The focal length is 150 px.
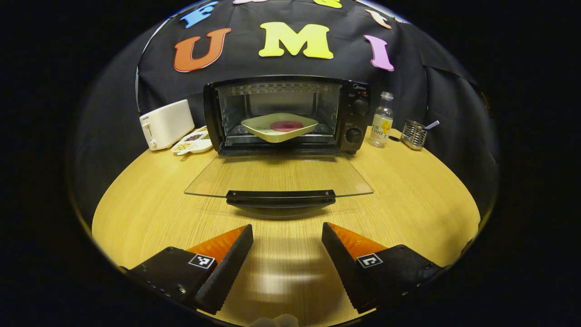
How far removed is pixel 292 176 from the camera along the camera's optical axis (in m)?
0.26

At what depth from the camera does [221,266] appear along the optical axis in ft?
0.21

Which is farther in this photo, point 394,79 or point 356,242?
point 394,79

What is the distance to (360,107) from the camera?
22.7cm

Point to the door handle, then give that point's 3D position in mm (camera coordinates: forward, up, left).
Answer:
[280, 198], at (162, -41, 10)

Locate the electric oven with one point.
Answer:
(286, 113)

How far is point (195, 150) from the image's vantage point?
1.057ft

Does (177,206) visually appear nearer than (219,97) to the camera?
Yes

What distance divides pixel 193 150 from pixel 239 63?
0.46 metres

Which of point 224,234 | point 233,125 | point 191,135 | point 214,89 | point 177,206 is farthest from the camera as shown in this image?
point 191,135

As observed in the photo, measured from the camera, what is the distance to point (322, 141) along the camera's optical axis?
295mm

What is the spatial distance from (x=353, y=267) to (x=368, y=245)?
33 millimetres

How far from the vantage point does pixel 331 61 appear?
1.488 ft

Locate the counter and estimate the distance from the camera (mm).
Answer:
(408, 204), 183 mm

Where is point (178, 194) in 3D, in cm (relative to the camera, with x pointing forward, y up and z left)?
(21.0, -5.8, 21.0)

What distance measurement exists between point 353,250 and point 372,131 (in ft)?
1.22

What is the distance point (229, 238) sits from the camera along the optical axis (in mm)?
108

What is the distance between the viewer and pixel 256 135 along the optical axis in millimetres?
267

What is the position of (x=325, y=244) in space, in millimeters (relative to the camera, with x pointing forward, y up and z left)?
(126, -90, -37)

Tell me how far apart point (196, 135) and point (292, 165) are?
35.0 cm
